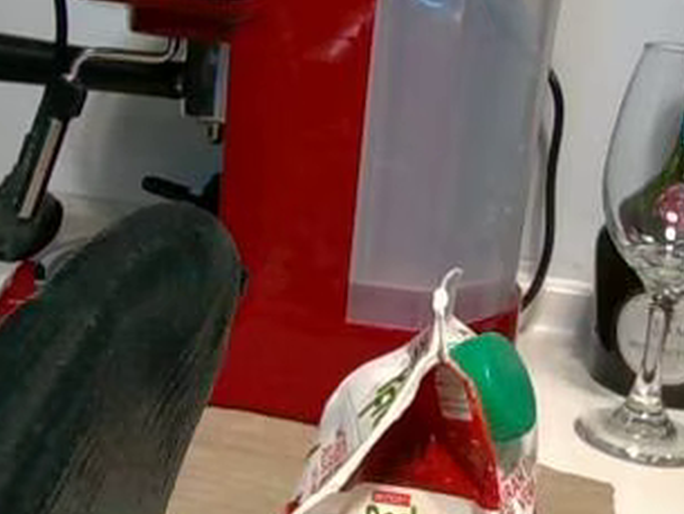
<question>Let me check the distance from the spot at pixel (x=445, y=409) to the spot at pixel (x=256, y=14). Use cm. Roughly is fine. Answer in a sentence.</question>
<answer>They're about 24 cm apart.</answer>
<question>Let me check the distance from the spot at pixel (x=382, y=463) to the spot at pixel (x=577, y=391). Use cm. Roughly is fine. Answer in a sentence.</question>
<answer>They're about 29 cm apart.</answer>
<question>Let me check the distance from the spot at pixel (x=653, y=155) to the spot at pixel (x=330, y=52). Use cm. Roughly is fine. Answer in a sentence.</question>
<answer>They're about 15 cm apart.</answer>
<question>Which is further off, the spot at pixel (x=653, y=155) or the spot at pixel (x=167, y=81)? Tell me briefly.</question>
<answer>Farther: the spot at pixel (x=167, y=81)</answer>
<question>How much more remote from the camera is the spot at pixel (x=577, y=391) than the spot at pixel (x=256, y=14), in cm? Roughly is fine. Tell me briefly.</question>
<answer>9 cm farther.</answer>
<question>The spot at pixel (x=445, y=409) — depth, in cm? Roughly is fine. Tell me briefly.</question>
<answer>Estimated at 22 cm.</answer>
